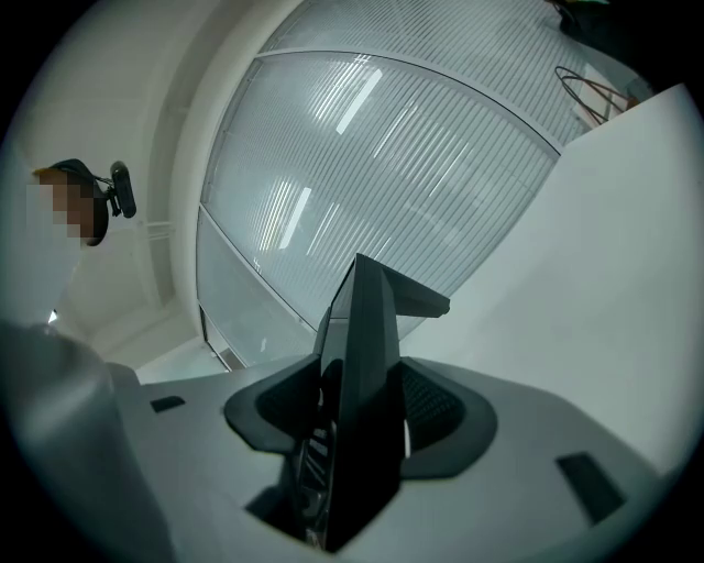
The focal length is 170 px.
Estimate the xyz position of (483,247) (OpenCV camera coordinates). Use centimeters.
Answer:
(36.7, -8.3, 41.2)

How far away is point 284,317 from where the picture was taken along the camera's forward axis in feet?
2.578

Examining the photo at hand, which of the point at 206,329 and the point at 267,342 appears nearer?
the point at 267,342

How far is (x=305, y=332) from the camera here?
76.3 centimetres

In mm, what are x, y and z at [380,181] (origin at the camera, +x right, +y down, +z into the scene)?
(72, -293, 474)

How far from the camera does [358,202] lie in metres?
0.518

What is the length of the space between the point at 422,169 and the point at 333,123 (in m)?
0.358

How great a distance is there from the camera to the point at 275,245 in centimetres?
69.5

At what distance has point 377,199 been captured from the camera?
1.615 ft

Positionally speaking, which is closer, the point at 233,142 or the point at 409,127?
the point at 409,127

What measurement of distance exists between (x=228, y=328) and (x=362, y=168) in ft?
4.721

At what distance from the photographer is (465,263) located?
17.47 inches

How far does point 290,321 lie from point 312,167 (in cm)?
68.8

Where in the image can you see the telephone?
[369, 363]

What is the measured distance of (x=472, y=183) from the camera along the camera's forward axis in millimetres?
377

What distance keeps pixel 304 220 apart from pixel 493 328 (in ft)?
2.186

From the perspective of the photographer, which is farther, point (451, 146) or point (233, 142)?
point (233, 142)

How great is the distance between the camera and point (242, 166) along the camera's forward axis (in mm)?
664
